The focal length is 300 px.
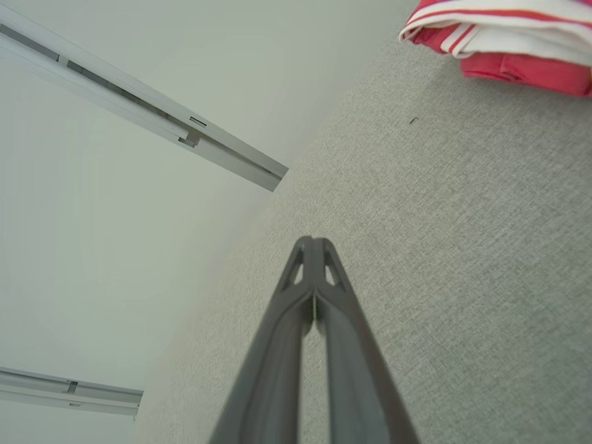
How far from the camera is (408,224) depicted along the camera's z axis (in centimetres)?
21.4

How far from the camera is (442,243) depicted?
18.7 cm

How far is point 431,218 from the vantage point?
0.656 feet

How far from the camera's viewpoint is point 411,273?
196 millimetres

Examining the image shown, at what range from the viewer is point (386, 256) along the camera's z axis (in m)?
0.218

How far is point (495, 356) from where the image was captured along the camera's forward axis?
0.447 feet

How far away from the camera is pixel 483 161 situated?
182mm
